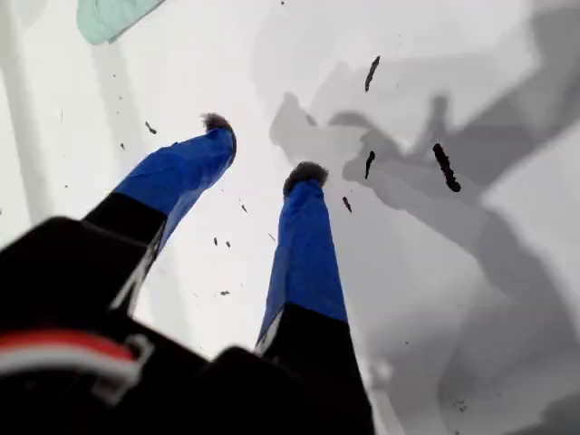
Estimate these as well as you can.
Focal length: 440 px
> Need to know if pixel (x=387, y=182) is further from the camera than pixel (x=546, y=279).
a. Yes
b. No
a
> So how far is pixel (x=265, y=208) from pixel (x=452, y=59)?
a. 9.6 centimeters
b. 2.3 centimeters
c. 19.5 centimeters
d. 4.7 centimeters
a
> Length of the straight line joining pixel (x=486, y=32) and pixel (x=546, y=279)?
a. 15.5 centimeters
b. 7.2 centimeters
b
